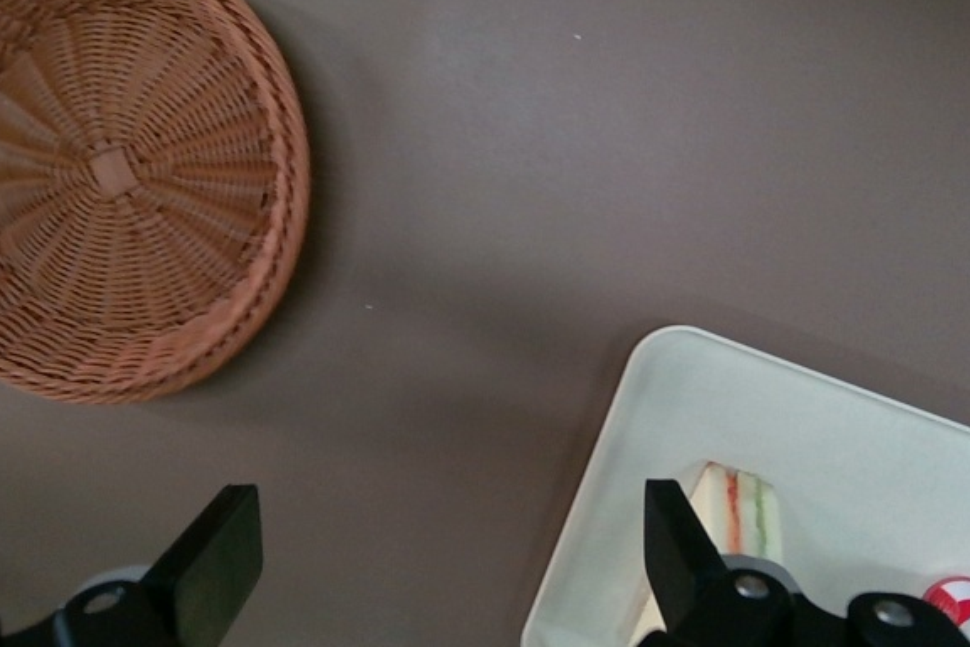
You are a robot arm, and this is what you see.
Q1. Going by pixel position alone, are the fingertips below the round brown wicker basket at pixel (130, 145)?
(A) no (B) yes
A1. (B)

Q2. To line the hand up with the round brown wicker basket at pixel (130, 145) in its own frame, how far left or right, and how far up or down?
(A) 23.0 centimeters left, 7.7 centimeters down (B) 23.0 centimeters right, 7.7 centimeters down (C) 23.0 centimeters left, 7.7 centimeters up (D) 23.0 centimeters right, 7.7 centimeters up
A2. (C)

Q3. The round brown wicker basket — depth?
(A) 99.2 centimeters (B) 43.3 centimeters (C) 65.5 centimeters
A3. (B)

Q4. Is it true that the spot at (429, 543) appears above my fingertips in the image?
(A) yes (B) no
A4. (B)

